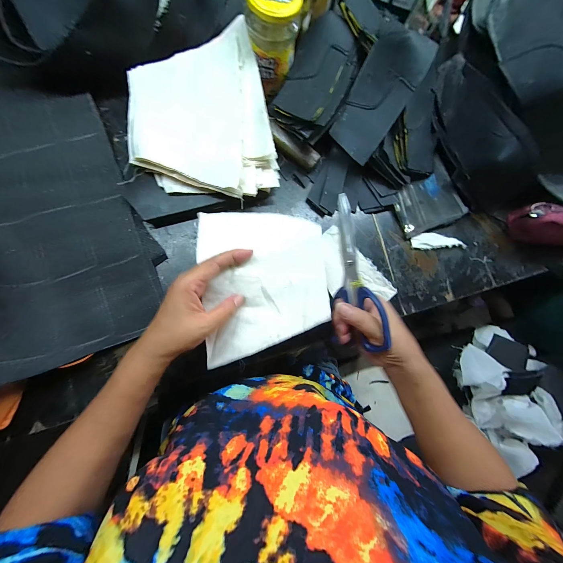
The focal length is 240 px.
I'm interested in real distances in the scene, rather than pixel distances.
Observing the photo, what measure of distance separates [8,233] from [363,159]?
53.2 centimetres

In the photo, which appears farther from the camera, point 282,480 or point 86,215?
point 86,215

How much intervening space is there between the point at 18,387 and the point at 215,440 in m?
0.285

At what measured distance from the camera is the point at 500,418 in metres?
0.514

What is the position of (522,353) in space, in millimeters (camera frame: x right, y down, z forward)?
(572, 170, 564)

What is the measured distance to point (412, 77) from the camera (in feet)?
1.096

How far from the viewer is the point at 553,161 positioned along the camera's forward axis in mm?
366

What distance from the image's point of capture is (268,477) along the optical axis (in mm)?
195

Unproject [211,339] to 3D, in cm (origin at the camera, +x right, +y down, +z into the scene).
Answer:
(-8.8, 7.3, 29.6)

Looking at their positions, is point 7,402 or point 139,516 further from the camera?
point 7,402

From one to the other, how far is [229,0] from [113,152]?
29.6 cm

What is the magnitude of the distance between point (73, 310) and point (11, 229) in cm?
15.1

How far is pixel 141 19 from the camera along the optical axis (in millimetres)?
315

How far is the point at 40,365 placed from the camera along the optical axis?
299 millimetres

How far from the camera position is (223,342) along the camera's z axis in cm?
29.7

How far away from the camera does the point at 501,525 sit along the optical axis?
0.653 ft

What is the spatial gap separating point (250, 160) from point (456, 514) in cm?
43.7

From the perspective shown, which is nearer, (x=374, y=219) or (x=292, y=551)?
(x=292, y=551)

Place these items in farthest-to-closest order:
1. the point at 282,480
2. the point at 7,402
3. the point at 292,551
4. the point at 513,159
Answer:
1. the point at 513,159
2. the point at 7,402
3. the point at 282,480
4. the point at 292,551

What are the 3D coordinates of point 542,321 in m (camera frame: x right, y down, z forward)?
(0.716, 0.110, 0.653)

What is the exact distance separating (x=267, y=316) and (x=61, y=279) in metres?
0.301

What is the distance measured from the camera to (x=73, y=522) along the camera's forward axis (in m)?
0.218

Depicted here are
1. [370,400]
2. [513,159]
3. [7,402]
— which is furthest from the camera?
[370,400]
